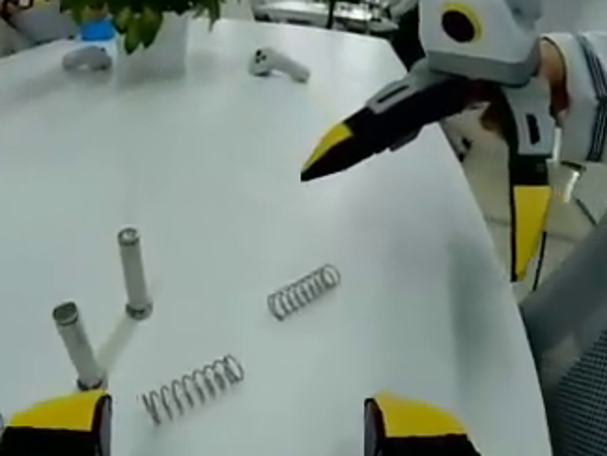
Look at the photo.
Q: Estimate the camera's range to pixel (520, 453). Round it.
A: Approx. 17 centimetres
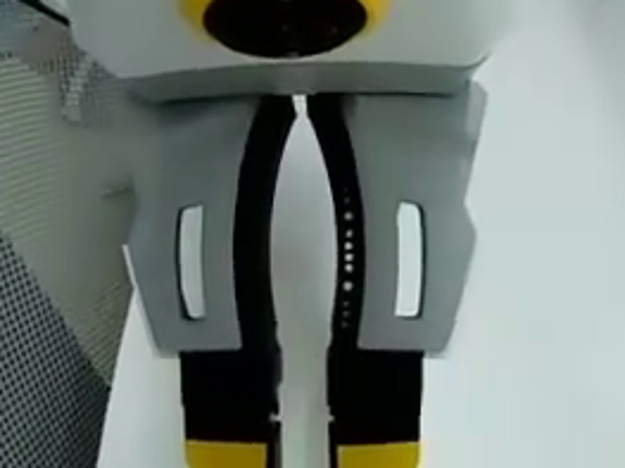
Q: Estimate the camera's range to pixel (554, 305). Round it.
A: Approx. 23 centimetres
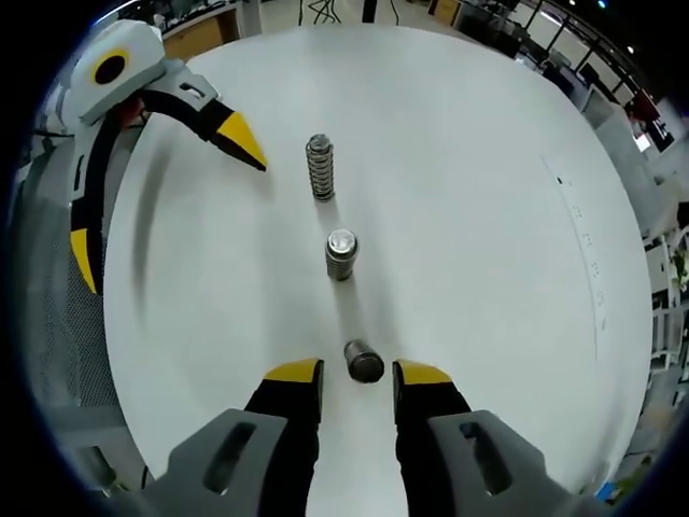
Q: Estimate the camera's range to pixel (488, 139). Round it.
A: Approx. 20 centimetres
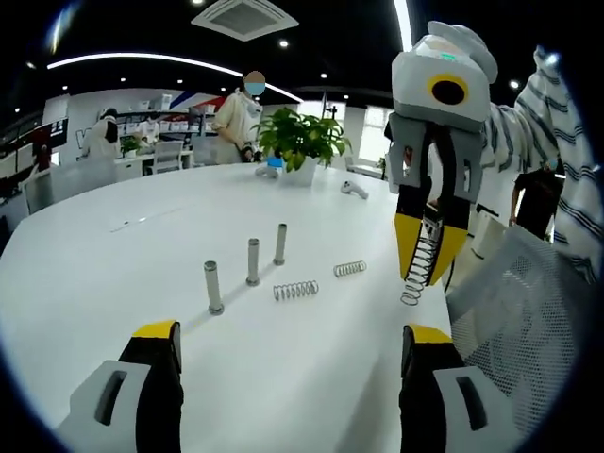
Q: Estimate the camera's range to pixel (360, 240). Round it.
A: Approx. 40 centimetres
